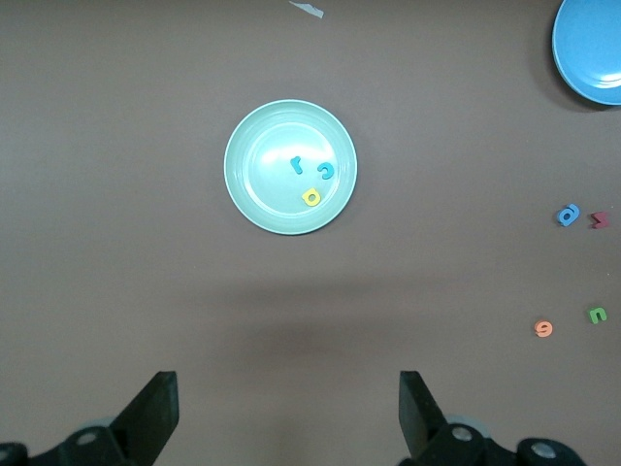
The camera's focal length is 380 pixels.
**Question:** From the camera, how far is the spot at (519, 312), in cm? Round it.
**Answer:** 60 cm

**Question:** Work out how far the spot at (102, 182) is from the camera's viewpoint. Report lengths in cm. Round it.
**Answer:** 59 cm

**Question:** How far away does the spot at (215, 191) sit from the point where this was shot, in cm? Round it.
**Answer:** 59 cm

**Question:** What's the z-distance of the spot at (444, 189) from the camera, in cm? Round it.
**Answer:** 58 cm

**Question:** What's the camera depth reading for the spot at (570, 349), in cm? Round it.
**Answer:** 61 cm

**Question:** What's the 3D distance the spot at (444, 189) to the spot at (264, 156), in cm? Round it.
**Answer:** 28 cm

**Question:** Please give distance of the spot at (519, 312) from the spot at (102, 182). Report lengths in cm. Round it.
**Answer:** 70 cm

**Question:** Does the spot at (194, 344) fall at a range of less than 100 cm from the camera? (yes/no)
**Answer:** yes

